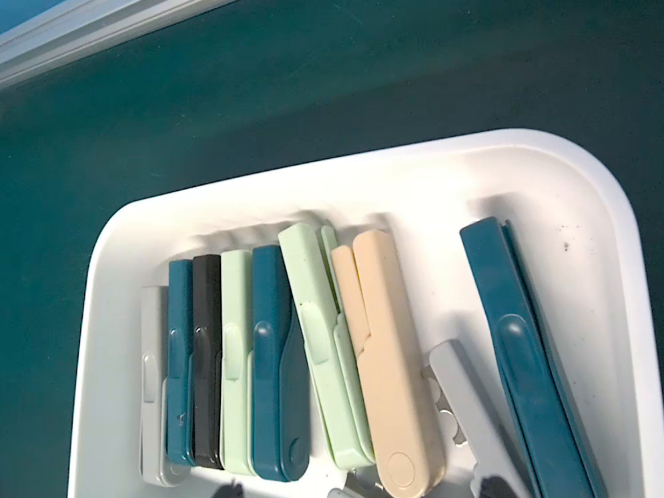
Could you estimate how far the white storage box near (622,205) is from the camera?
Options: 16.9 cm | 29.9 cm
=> 16.9 cm
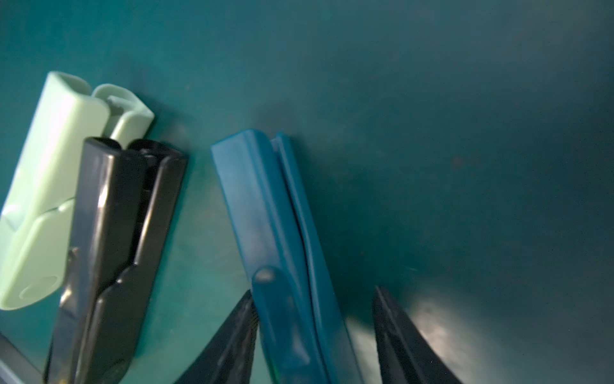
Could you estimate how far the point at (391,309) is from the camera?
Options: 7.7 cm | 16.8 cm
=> 7.7 cm
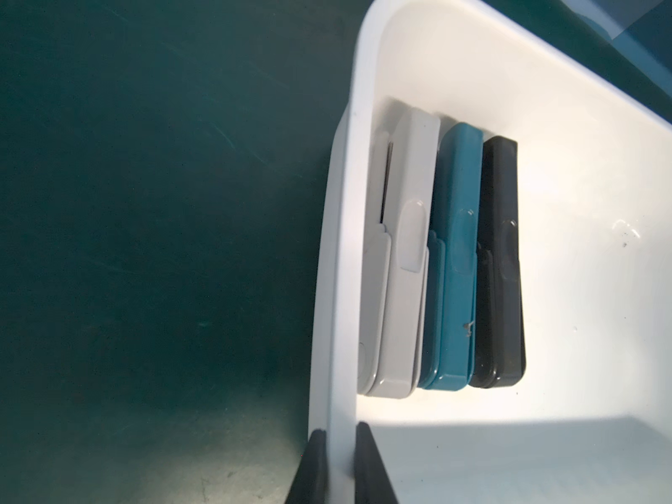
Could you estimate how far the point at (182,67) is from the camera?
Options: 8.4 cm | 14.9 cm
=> 14.9 cm
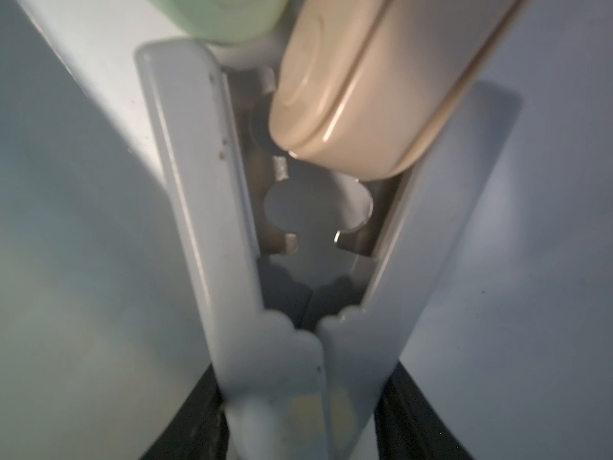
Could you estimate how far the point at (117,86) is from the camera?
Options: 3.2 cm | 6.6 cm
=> 6.6 cm
